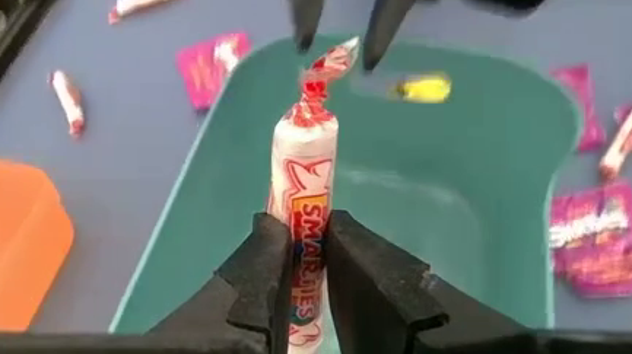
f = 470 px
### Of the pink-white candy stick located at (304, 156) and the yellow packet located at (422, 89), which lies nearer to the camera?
the pink-white candy stick

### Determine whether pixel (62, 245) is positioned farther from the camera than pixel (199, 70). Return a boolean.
false

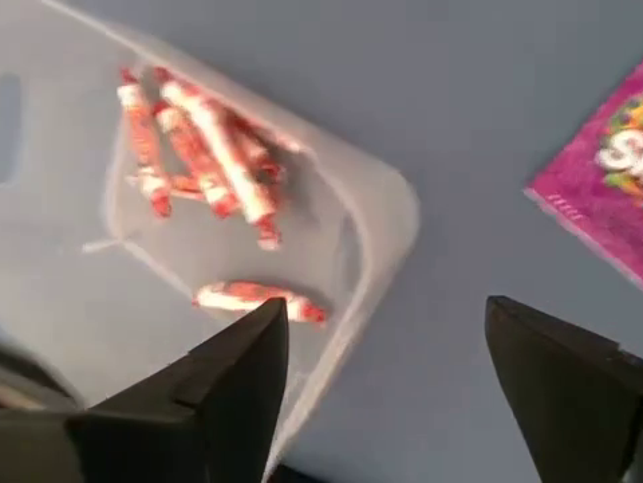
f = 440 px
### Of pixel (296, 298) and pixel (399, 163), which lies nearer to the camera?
pixel (399, 163)

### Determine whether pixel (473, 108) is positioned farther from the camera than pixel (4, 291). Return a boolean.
false

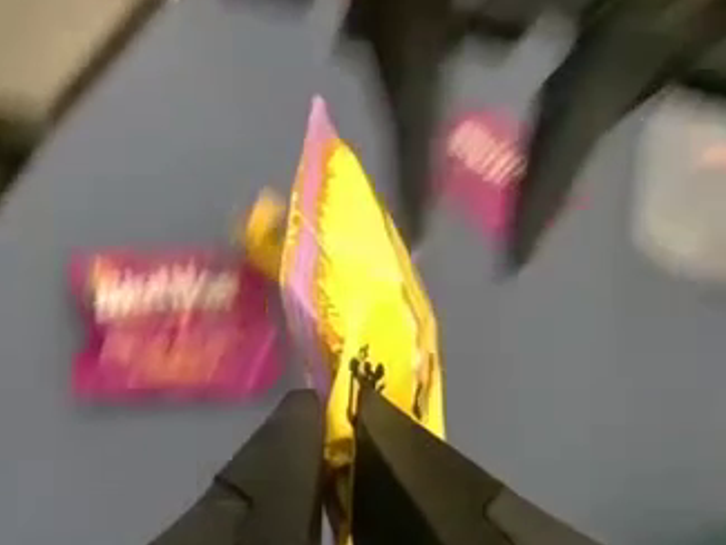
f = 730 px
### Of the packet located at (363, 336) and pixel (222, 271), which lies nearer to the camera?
the packet located at (363, 336)

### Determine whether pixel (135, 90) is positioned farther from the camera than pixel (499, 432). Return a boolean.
true

